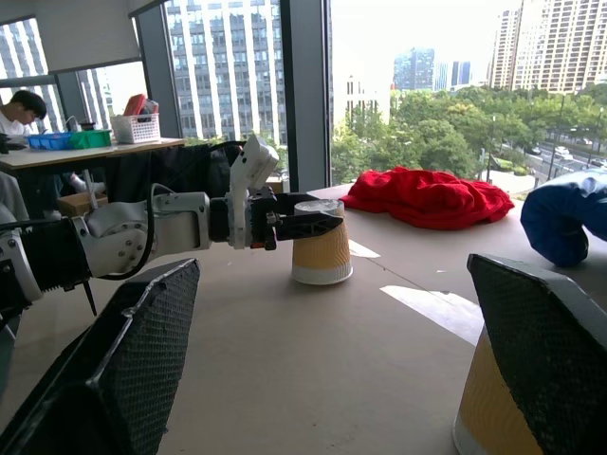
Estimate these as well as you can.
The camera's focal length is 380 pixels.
Guess how far the spot at pixel (x=438, y=320) is from the lens.
A: 18 cm B: 35 cm
B

Of the two, the spot at pixel (x=435, y=313) and the spot at pixel (x=286, y=399), which one is farther back?
A: the spot at pixel (x=435, y=313) B: the spot at pixel (x=286, y=399)
A

How far off is the spot at pixel (x=308, y=225) from whoever took this picture?
A: 21 cm B: 38 cm C: 11 cm
B

Depth reading at the spot at pixel (x=455, y=408)?
A: 54 cm B: 26 cm
B

Estimate depth: the spot at pixel (x=507, y=205).
A: 60 cm B: 28 cm
A

